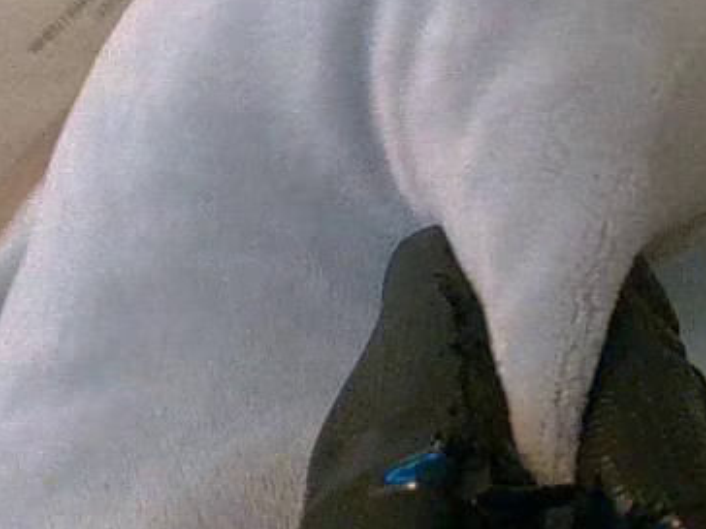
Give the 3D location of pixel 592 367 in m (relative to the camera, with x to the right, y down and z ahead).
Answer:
(0.020, 0.009, 0.065)

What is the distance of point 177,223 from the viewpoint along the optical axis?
0.382 ft

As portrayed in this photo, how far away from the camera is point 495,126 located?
7.6cm

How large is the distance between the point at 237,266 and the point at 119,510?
3.4 cm

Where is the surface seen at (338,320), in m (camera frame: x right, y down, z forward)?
(-0.002, 0.007, 0.106)

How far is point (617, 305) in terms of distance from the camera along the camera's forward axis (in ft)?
0.211

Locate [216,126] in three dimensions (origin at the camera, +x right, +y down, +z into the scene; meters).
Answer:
(-0.019, -0.020, 0.113)

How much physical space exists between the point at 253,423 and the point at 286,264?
2.2 centimetres

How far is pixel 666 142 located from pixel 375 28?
4.4 centimetres

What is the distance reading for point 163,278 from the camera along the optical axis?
0.117 meters

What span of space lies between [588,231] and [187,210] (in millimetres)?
67

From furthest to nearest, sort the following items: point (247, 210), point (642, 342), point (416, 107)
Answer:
point (247, 210)
point (416, 107)
point (642, 342)

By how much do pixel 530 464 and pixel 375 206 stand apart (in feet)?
0.155

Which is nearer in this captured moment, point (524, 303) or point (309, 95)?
point (524, 303)

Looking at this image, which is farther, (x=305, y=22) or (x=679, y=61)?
(x=305, y=22)

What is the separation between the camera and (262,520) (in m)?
0.097

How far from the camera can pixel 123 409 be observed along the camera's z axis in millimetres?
111

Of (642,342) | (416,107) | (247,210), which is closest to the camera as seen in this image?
(642,342)

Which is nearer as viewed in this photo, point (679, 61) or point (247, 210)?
point (679, 61)

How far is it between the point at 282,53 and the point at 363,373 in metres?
0.055

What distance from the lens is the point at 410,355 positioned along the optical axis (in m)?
0.067

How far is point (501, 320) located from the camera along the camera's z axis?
67 millimetres

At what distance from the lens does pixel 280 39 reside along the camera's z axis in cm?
10.8
